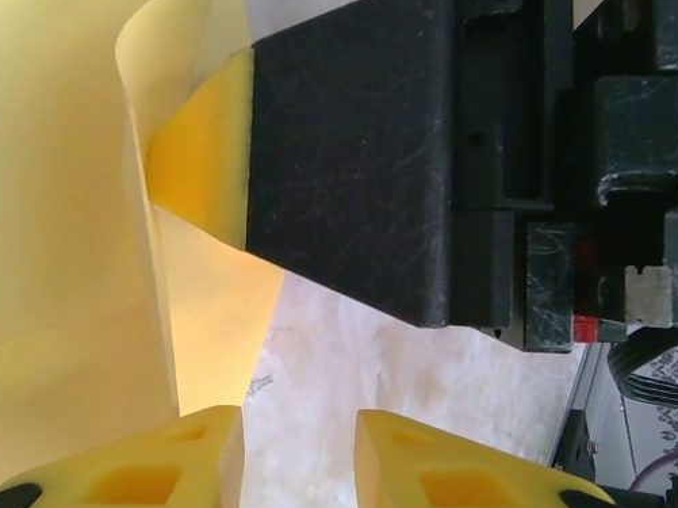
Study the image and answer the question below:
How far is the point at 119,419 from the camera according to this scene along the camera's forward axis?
0.123 meters

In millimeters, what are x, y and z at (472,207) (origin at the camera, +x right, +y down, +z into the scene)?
(20, -7, 84)

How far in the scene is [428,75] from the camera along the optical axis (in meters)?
0.082

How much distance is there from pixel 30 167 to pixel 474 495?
105 mm

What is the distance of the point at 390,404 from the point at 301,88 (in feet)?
0.531

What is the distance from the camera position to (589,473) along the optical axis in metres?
0.471

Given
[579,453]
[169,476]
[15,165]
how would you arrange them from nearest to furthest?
[169,476] < [15,165] < [579,453]

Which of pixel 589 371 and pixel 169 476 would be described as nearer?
pixel 169 476

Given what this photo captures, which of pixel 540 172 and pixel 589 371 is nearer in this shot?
pixel 540 172

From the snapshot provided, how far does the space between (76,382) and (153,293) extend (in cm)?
2.8

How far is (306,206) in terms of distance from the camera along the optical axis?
3.79 inches

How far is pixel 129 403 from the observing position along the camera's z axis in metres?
0.125

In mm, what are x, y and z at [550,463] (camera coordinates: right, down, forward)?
(159, 159, 420)

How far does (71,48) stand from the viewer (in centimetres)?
11.8

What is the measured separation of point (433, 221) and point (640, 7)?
39 millimetres

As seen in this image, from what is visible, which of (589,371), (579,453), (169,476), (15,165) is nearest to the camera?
(169,476)

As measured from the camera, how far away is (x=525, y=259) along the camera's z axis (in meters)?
0.088

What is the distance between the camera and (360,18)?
8.9 centimetres

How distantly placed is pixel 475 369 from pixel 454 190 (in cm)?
24.1

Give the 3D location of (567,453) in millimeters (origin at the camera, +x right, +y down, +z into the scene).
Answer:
(178, 155, 432)

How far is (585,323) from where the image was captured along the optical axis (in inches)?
3.77

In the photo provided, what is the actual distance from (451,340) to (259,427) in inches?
5.71
